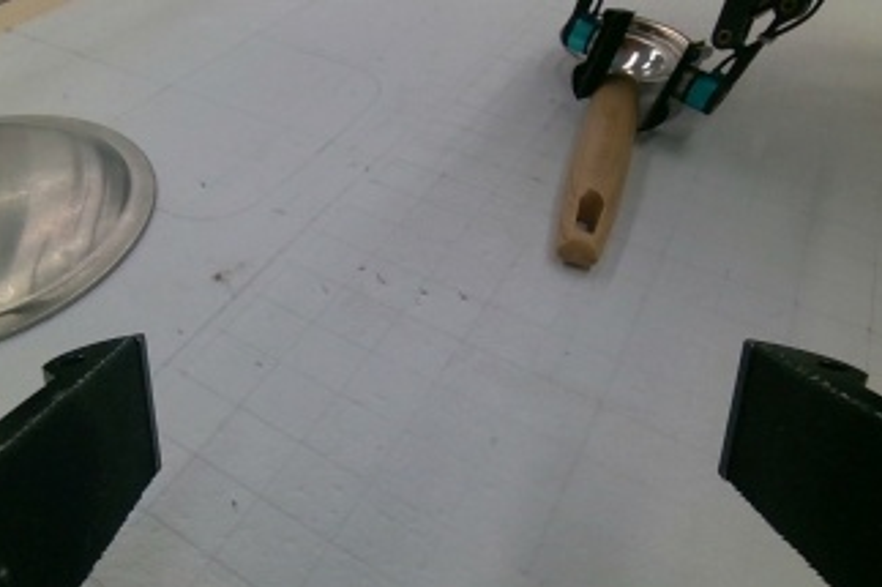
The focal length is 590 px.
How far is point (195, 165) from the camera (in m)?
0.27
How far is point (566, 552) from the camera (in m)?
0.15
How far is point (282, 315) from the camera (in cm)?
20.7
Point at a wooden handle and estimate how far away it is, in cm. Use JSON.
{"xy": [599, 167], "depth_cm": 24.2}
